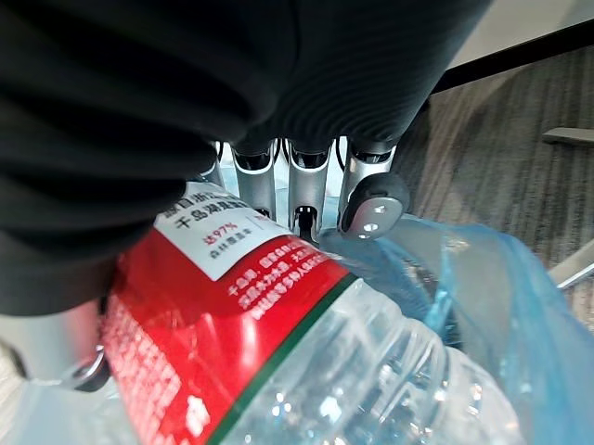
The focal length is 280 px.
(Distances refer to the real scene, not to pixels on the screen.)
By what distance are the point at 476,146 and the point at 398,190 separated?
534 millimetres

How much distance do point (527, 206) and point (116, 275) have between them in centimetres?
50.0

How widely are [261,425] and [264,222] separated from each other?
5.0cm

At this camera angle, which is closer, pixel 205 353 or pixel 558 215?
pixel 205 353

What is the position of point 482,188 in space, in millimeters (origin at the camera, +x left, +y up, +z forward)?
(-313, 73, 454)

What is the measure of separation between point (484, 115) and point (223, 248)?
26.73 inches

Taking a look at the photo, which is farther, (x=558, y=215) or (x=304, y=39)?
(x=558, y=215)

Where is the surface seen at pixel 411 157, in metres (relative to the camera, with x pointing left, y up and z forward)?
(-0.268, 0.168, 0.613)

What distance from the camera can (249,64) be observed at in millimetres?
47

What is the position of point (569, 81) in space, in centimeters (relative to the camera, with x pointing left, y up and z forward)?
(-49.9, 27.2, 48.4)

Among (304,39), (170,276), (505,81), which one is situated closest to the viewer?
(304,39)

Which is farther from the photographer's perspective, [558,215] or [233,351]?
[558,215]

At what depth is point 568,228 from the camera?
343mm

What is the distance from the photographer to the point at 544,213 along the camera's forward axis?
37.4 cm

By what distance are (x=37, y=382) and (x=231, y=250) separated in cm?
6.1

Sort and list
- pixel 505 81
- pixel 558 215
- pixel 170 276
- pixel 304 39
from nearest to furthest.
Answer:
pixel 304 39
pixel 170 276
pixel 558 215
pixel 505 81

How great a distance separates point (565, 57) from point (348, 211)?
2.358 ft

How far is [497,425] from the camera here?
0.06m

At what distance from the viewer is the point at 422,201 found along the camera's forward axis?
51.0cm

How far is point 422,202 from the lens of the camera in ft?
1.67

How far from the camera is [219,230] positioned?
7.7cm

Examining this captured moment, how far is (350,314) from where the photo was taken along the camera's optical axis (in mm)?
66

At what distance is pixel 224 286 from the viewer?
0.224ft
